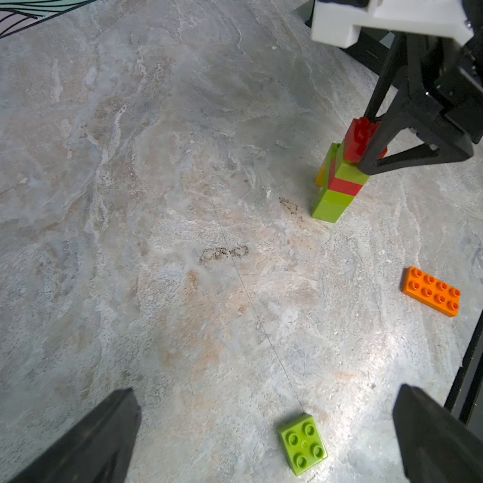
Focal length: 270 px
| alignment offset from the gripper's centerline to the giraffe (centimetres) | right 8.0 / up 1.2 |
| alignment offset from the gripper's centerline to the loose lime brick at (303,443) (centimetres) | right 3.5 / down 17.0 |
| the orange brick at (431,291) side relative to gripper (left/right) | right |
| the loose lime brick at (303,443) distance along gripper axis (centimetres) | 8.0 |
